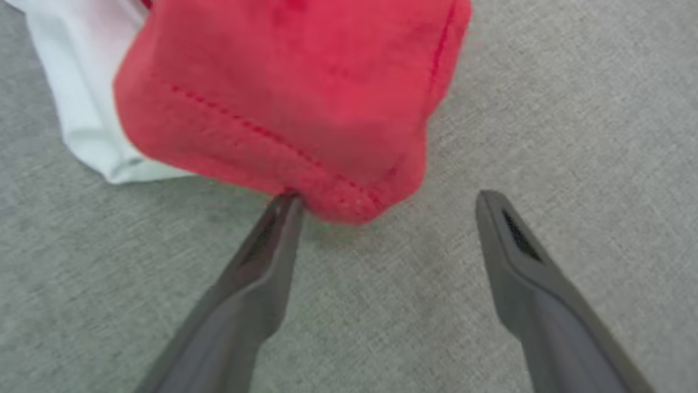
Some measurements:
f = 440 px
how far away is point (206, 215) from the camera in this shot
119 millimeters.
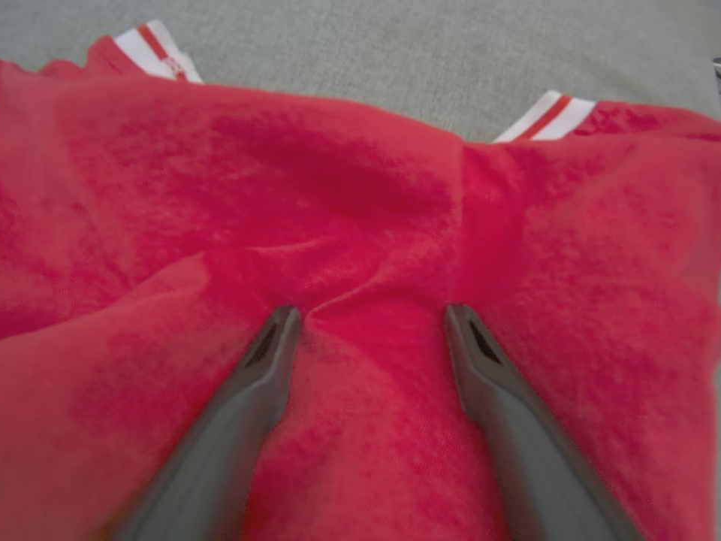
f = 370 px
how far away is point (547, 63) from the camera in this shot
167 millimeters.
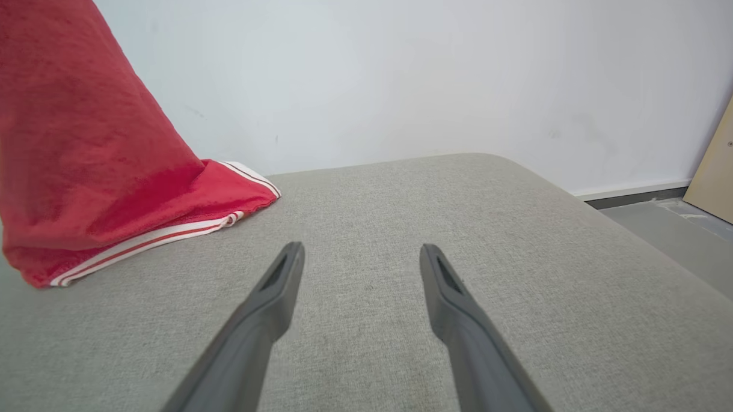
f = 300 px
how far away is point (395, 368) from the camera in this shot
173 millimeters.
